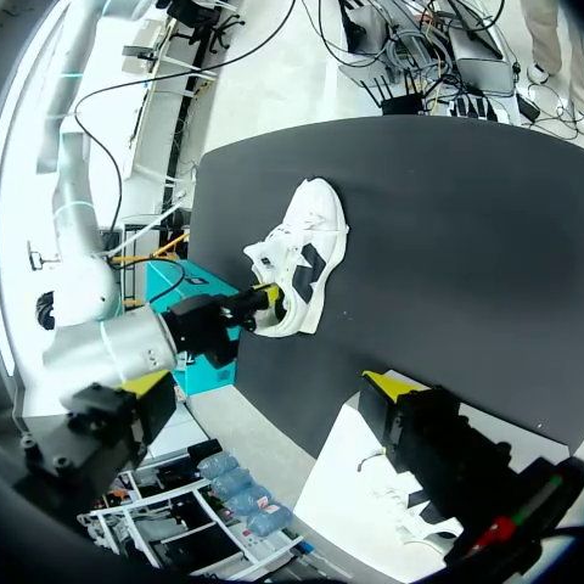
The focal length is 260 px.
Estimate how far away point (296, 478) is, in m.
1.642
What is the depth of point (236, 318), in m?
0.354
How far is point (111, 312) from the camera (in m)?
0.320
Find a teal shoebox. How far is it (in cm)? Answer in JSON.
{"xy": [197, 376], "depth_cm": 63.1}
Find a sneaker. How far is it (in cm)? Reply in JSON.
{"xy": [302, 250], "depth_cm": 41.0}
